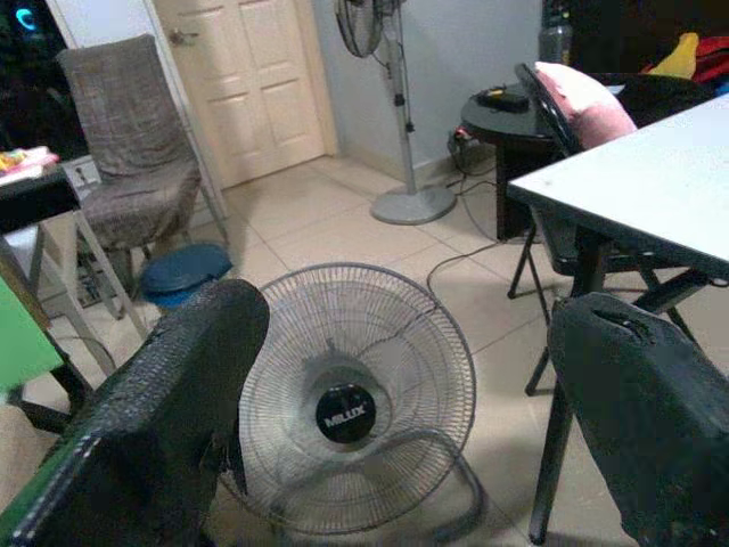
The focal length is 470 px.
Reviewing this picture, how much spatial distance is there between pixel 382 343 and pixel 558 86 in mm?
587

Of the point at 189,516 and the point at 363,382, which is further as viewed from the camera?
the point at 363,382

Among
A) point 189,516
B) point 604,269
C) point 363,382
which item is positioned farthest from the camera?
point 363,382

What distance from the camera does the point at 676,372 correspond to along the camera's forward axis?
0.07 meters

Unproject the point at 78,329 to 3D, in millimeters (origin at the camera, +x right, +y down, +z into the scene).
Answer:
(-465, 91, 736)

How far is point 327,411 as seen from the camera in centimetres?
68.0

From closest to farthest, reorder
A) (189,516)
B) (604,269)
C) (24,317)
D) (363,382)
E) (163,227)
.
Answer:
(189,516), (24,317), (604,269), (363,382), (163,227)

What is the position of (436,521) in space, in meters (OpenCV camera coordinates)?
(0.121, 0.448, 0.835)

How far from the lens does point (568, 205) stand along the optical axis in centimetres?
43.8

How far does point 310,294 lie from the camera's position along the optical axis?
0.73 meters

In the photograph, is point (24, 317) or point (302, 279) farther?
point (302, 279)

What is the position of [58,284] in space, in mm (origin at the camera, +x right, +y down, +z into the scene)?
(-466, 17, 692)

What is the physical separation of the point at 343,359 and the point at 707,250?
0.50 meters

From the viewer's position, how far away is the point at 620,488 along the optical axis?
79 mm

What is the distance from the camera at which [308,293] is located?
28.59 inches

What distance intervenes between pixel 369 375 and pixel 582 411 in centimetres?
64.6

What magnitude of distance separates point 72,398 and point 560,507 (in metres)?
0.83

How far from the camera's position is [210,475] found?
7.1 cm

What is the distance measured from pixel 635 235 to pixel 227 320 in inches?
15.37

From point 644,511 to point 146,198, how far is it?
1.49 metres

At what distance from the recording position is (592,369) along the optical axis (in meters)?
0.08

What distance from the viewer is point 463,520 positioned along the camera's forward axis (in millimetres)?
827

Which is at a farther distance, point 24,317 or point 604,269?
point 604,269
